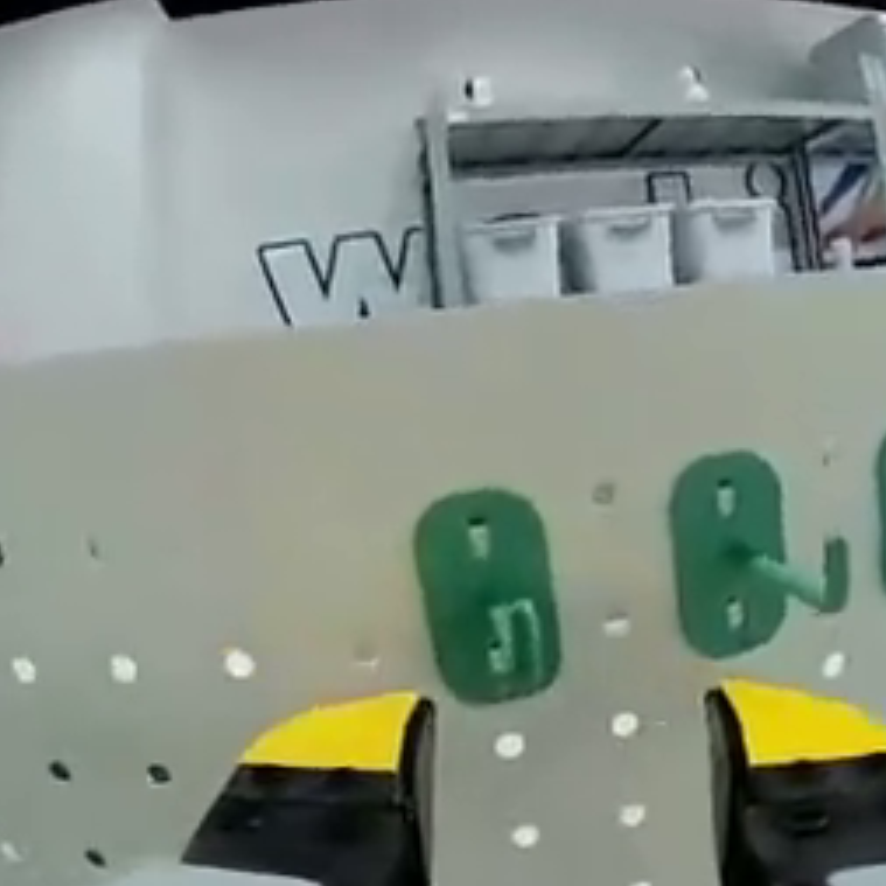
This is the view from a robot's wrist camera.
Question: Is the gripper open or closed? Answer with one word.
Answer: Open

Question: More than 0.06 meters wide: is that true of the green hook seen at (488, 593)? Answer in JSON.
Answer: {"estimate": false}

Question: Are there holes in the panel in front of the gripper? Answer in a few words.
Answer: Yes, there are.

Question: What depth would a depth sensor at the camera report for the green hook seen at (488, 593)? Give it in m. Answer in JSON.
Answer: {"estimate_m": 0.138}

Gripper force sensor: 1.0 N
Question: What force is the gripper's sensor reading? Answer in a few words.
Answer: 1.0 N

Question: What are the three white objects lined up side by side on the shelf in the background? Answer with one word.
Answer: Bins

